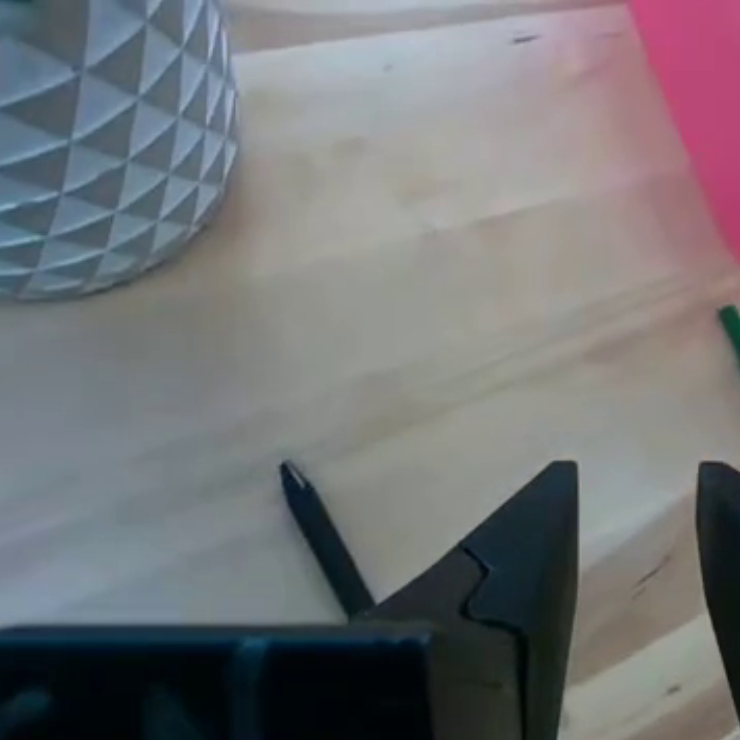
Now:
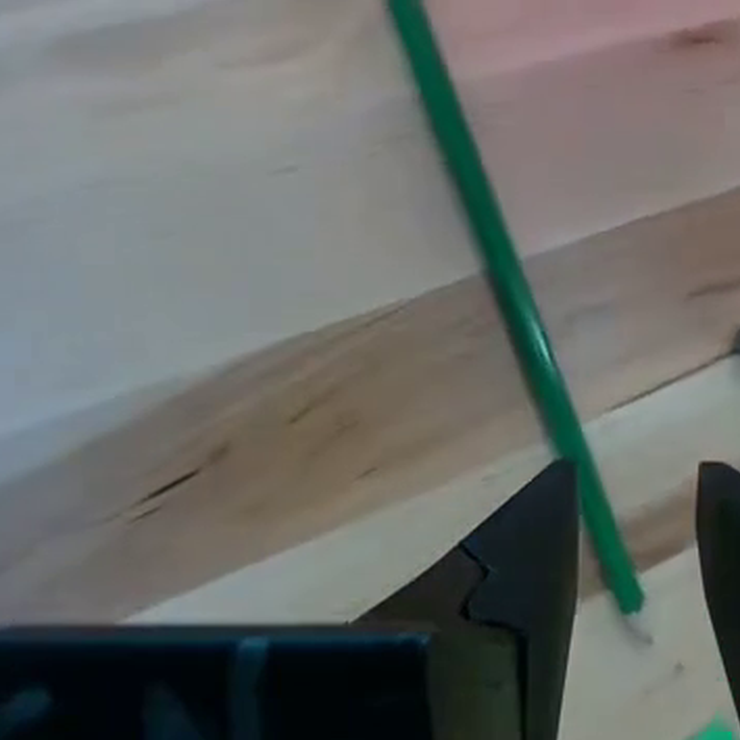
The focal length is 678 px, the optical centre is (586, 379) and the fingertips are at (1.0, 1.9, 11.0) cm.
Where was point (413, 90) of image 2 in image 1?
[735, 356]
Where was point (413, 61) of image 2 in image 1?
[734, 341]
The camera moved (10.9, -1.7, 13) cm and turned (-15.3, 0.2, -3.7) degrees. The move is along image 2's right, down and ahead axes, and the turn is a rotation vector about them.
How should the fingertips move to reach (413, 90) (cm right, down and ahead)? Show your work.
In image 1: (735, 356)
Lens distortion: small
Without the rotation = (735, 356) rotated by (15.3, -0.2, 3.7) degrees = (746, 179)
Parallax in x = 746 - 413 = 333 px
Pixels from centre = 746 - 586 = 160 px
Depth = (focal length * move right - pixels from centre * move ahead) / parallax = (678 * 10.9 - 160 * 13) / 333 = (7390.2 - 2080) / 333 = 5310.2 / 333 = 15.9 cm
Right of the camera = (x - centre x) * depth / focal length = (413 - 586) * 15.9 / 678 = -4.1 cm
Down from the camera = (y - centre y) * depth / focal length = (90 - 379) * 15.9 / 678 = -6.8 cm
Offset = (right, down, depth) - fingertips = (-4.1, -6.8, 15.9) - (1.0, 1.9, 11.0) = (-5.1, -8.7, 4.9) cm
Between the fingers? no
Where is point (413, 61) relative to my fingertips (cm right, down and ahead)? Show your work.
In image 1: (734, 341)
Lens distortion: small
Without the rotation = (734, 341) rotated by (15.3, -0.2, 3.7) degrees = (747, 163)
Parallax in x = 747 - 413 = 334 px
Pixels from centre = 747 - 586 = 161 px
Depth = (focal length * move right - pixels from centre * move ahead) / parallax = (678 * 10.9 - 161 * 13) / 334 = (7390.2 - 2093) / 334 = 5297.2 / 334 = 15.9 cm
Right of the camera = (x - centre x) * depth / focal length = (413 - 586) * 15.9 / 678 = -4.1 cm
Down from the camera = (y - centre y) * depth / focal length = (61 - 379) * 15.9 / 678 = -7.5 cm
Offset = (right, down, depth) - fingertips = (-4.1, -7.5, 15.9) - (1.0, 1.9, 11.0) = (-5.1, -9.4, 4.9) cm
Between the fingers? no
